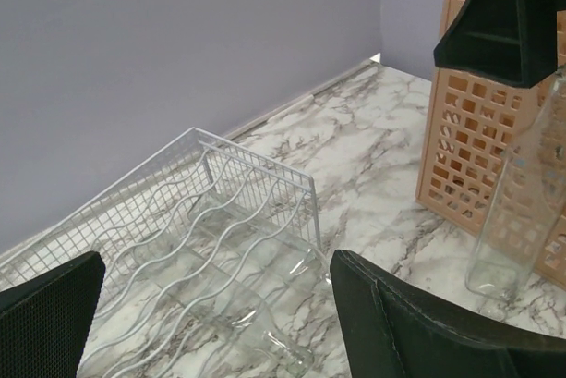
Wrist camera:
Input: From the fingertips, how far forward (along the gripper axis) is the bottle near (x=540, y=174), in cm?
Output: 15.9 cm.
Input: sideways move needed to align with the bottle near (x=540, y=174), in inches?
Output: 10.7 in to the right.
